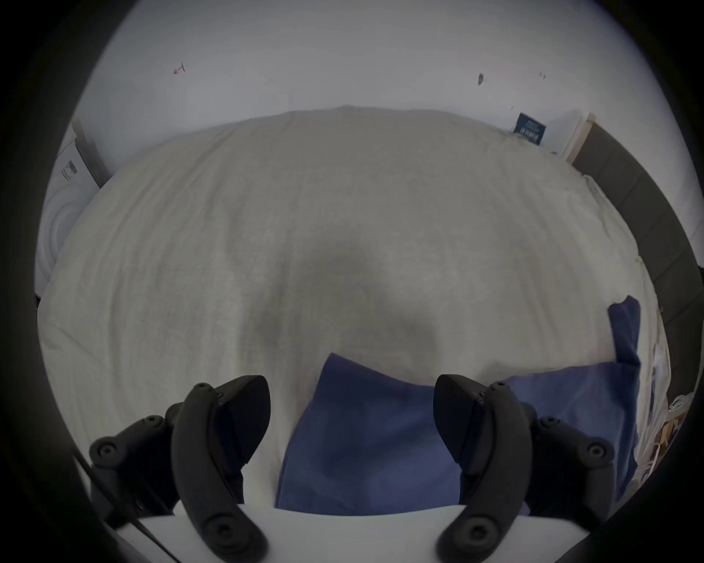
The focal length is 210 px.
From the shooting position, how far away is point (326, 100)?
1.589ft

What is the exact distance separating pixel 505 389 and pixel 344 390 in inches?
3.71

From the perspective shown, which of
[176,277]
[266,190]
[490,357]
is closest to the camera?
[490,357]

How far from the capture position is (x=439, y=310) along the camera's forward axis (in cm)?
15.5

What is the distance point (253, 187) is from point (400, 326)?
23.6 centimetres

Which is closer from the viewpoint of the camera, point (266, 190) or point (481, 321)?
point (481, 321)

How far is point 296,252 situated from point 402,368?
5.02 inches

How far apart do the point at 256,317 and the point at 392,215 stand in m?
0.16

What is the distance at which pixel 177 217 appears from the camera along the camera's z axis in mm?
204

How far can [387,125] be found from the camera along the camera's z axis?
35.7cm

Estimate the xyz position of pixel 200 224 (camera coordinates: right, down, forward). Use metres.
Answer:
(-0.178, -0.068, 0.195)

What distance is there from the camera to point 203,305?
0.15 m

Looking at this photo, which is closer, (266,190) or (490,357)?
(490,357)

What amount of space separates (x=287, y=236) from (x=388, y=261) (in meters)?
0.10

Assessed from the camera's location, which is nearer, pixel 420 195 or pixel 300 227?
pixel 300 227

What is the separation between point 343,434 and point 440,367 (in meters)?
0.08

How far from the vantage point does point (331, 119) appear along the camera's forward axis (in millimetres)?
377

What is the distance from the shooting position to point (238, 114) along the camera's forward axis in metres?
0.47

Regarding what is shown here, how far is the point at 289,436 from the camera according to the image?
107 mm

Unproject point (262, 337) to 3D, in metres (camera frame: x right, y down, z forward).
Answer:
(-0.066, 0.041, 0.139)

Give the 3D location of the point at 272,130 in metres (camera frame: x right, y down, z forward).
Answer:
(-0.173, -0.327, 0.348)

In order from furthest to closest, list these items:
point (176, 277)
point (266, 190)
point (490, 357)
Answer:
point (266, 190)
point (176, 277)
point (490, 357)

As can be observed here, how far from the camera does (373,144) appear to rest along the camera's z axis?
0.971 feet
